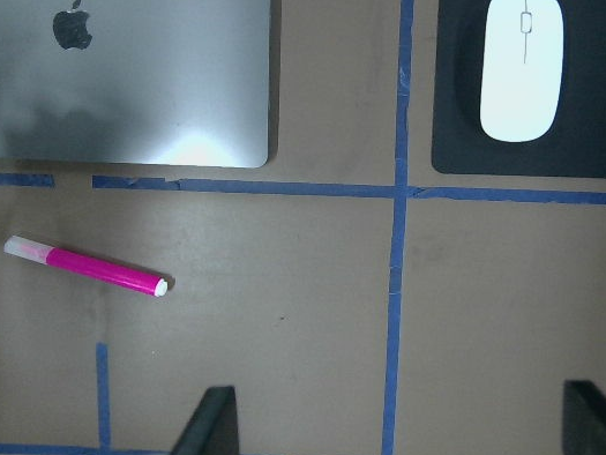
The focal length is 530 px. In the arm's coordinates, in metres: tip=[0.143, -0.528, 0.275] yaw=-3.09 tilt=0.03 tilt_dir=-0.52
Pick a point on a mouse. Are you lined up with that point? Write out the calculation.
Mouse: at (524, 23)
Where the gripper would land: (382, 247)
Error right in the image ≈ 0.106 m
Error up in the image ≈ 0.171 m
Image right, in the arm's axes = (cos(yaw), sin(yaw)) = (cos(-3.09), sin(-3.09)) = (-0.999, -0.052)
Image up, in the arm's axes = (-sin(yaw), cos(yaw)) = (0.052, -0.999)
Move = error right × image right + error up × image up = 0.106 × (-0.999, -0.052) + 0.171 × (0.052, -0.999) = (-0.097, -0.176) m
Goal = tip + move = (0.143, -0.528) + (-0.097, -0.176) = (0.046, -0.704) m
Distance to move = √((-0.097)² + (-0.176)²) = 0.201 m
Lined up (within 0.02 m)? 0.201 ≥ 0.02, so no
